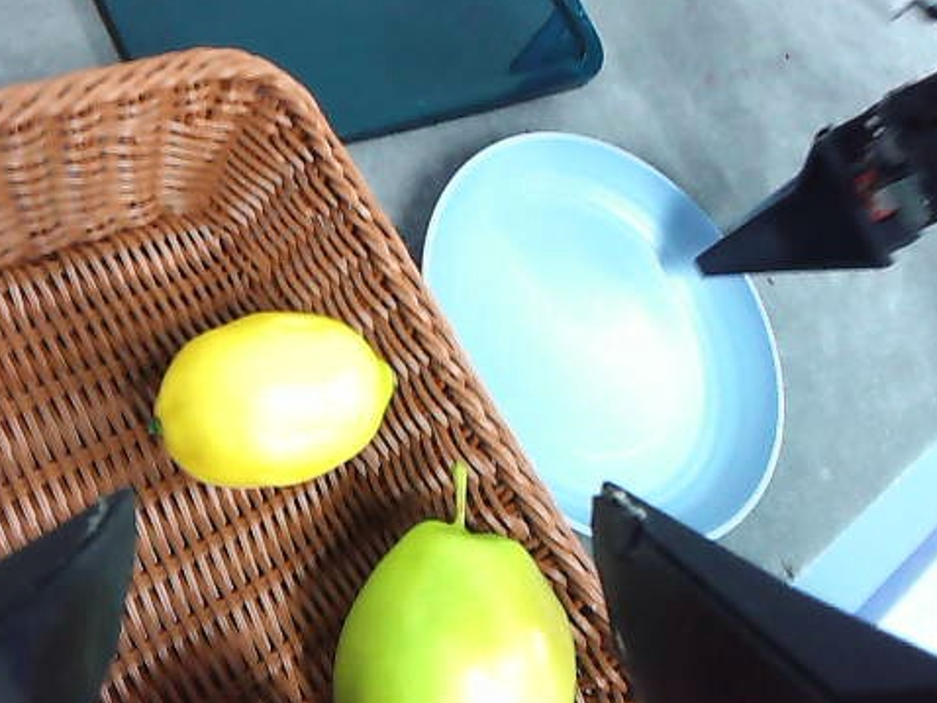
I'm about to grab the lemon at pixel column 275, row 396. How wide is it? 3.0 inches.
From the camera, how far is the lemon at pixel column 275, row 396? 10.8 inches.
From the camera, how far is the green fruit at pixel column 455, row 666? 10.3 inches.
